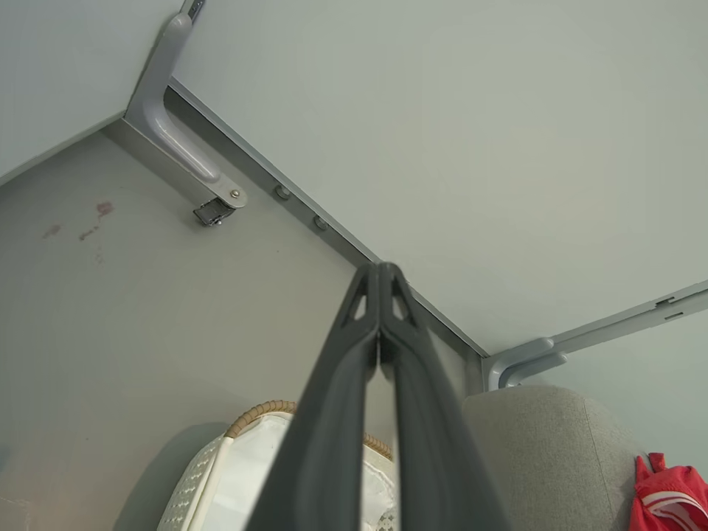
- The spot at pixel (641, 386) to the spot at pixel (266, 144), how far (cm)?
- Looks like 106.0 cm.
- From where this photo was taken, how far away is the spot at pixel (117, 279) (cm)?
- The spot at pixel (117, 279) sits about 47.9 cm away.
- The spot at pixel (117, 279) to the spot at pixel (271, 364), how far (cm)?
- Straight line: 24.8 cm.
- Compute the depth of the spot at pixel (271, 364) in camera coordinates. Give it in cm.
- Approximately 57.7 cm.
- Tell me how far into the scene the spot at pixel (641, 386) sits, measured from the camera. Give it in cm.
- Approximately 87.6 cm.
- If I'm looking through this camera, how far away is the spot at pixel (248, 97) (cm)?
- That's 58.6 cm.
